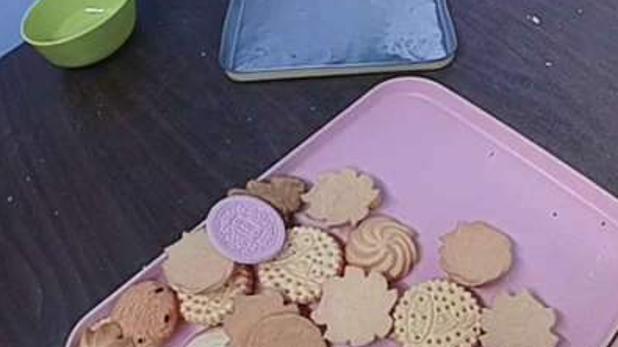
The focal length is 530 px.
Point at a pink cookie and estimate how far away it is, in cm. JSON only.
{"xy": [244, 228], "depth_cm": 29.0}
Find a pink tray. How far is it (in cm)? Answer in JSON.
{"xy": [446, 161], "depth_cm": 33.2}
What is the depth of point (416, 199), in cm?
31.8
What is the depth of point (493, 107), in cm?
35.9
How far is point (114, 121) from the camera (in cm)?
40.5
